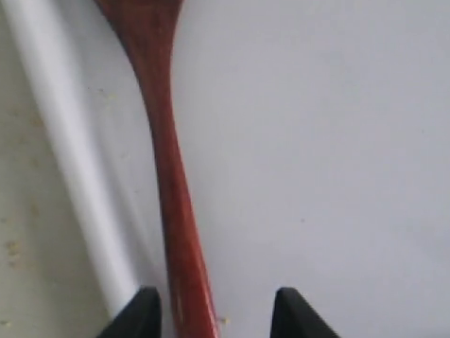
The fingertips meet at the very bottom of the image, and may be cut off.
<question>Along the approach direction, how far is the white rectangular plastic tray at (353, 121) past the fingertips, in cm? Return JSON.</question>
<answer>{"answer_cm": 6.8}</answer>
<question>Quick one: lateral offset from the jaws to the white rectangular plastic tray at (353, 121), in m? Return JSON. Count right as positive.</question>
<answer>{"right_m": 0.049}</answer>
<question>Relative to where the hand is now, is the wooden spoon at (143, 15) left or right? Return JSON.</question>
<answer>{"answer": "left"}</answer>
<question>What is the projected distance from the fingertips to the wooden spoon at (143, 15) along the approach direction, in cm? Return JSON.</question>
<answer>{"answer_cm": 6.6}</answer>
